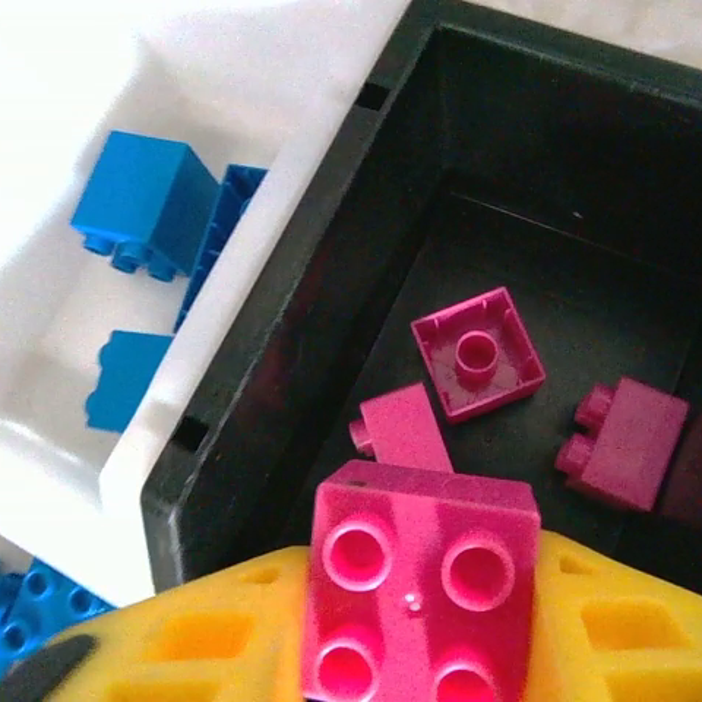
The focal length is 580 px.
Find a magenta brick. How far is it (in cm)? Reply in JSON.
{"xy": [423, 578], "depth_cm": 7.9}
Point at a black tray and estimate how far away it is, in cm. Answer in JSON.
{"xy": [619, 66], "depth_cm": 13.3}
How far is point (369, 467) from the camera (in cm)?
9.3
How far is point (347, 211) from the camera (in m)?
0.138
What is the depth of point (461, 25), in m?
0.141
